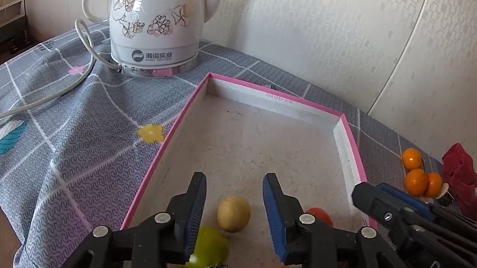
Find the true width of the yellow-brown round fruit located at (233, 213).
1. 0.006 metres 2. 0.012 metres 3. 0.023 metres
3. 0.023 metres
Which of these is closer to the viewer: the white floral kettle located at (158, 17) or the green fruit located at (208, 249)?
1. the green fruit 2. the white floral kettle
1. the green fruit
